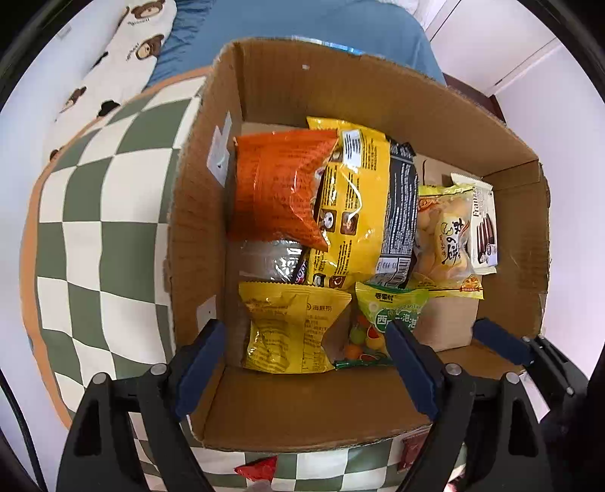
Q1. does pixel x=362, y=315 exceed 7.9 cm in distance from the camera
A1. yep

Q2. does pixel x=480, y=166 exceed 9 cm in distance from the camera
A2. yep

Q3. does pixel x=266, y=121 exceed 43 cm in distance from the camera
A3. nope

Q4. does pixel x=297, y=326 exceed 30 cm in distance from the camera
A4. nope

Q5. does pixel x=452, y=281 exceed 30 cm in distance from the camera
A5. nope

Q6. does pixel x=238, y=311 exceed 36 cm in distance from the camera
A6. nope

